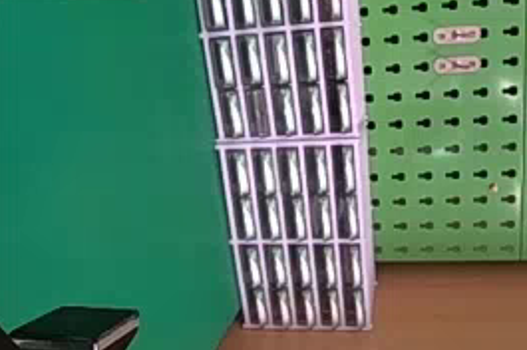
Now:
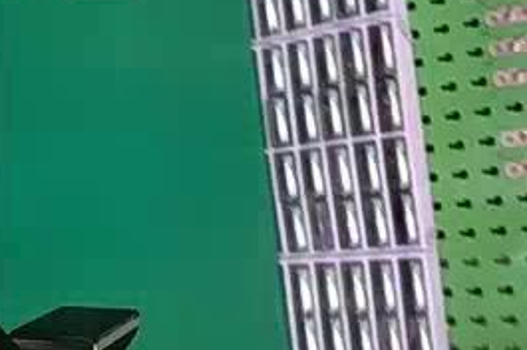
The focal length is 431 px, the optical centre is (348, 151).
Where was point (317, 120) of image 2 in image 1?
[254, 5]
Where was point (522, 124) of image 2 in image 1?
[455, 22]
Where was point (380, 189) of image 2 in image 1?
[317, 79]
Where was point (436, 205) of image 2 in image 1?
[369, 97]
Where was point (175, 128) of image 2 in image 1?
[103, 3]
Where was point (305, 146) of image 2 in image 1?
[241, 31]
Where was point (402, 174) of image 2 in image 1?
[339, 64]
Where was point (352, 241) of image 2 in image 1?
[288, 128]
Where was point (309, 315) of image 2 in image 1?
[245, 196]
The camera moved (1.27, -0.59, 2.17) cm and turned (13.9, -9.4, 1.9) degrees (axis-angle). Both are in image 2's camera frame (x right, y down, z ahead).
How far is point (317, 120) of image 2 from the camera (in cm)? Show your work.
In image 1: (254, 5)
Lens distortion: small
Corrected for the turn = (254, 5) rotated by (-13.9, 9.4, -1.9) degrees = (326, 119)
Parallax in x = 326 - 317 = 9 px, too small to triangulate
Depth ≈ 63.3 cm
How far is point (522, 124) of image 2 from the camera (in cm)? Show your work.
In image 1: (455, 22)
Lens distortion: small
Corrected for the turn = (455, 22) rotated by (-13.9, 9.4, -1.9) degrees = (525, 122)
Parallax in x = 525 - 522 = 3 px, too small to triangulate
Depth ≈ 69.8 cm
